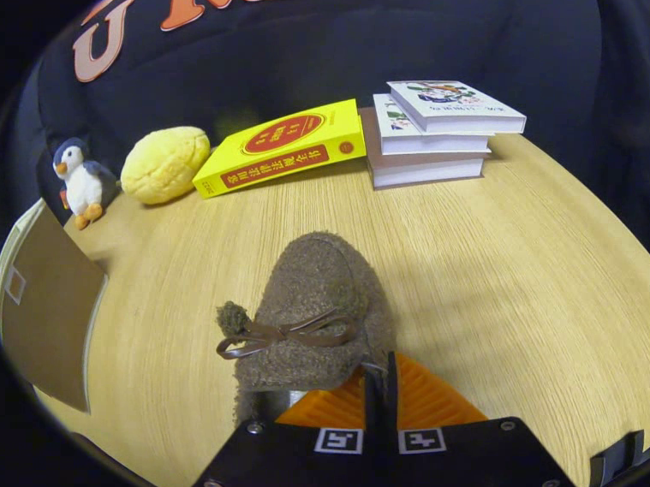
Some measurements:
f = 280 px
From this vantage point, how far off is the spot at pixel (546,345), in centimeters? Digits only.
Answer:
15.0
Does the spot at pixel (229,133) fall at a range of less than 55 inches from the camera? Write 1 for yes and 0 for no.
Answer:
1
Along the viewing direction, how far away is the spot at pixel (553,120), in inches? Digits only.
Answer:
19.5
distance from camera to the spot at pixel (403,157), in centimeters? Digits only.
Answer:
33.9
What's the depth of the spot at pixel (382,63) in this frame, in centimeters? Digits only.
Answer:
47.0
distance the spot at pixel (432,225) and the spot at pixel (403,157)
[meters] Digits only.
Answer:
0.120
